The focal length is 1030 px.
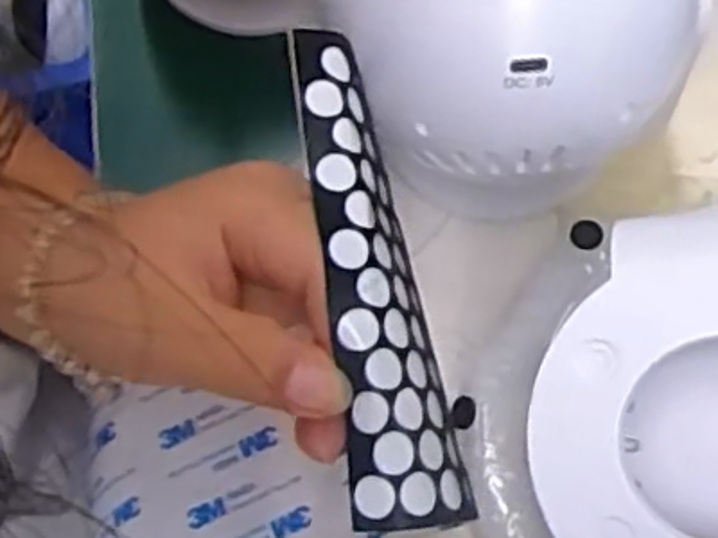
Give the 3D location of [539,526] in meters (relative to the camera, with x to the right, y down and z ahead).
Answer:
(0.052, 0.074, 0.294)

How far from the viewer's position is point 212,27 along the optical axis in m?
0.383

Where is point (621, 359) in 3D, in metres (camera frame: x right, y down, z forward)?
(0.059, 0.020, 0.228)

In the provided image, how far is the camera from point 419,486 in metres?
0.234

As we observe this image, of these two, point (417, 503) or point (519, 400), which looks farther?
point (519, 400)

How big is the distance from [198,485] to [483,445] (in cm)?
8.9

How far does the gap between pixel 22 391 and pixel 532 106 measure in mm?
200

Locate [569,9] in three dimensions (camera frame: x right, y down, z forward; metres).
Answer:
(0.053, -0.065, 0.259)

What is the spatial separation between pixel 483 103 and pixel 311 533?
134 mm

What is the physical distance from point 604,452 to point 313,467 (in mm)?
107

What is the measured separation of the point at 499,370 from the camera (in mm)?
308

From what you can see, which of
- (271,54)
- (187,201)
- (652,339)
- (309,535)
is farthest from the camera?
(271,54)

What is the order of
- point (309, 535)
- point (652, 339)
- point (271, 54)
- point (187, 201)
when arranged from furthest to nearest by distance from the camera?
1. point (271, 54)
2. point (309, 535)
3. point (187, 201)
4. point (652, 339)

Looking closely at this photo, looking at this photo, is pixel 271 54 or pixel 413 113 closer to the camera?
pixel 413 113

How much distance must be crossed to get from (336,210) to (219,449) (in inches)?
4.32

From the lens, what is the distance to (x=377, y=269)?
0.243 m

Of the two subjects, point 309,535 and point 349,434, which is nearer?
point 349,434

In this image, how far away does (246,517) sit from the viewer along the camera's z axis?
0.309 m

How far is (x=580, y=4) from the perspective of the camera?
260 millimetres

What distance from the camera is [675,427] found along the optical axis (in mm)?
241

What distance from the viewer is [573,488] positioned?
0.758 feet

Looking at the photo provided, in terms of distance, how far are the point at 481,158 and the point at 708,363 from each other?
0.086 meters

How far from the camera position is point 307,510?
30.4 centimetres
